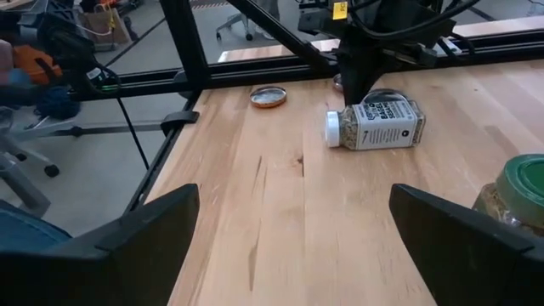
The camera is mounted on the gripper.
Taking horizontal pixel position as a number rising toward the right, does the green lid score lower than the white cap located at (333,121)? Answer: no
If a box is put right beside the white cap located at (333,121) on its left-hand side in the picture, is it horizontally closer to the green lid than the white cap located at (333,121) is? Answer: no
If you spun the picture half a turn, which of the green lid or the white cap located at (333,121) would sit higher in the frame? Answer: the green lid
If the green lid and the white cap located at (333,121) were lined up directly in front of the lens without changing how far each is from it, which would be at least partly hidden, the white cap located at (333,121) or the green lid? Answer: the white cap
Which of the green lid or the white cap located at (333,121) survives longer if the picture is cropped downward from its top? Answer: the green lid
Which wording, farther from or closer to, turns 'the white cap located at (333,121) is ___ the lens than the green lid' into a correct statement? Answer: farther from
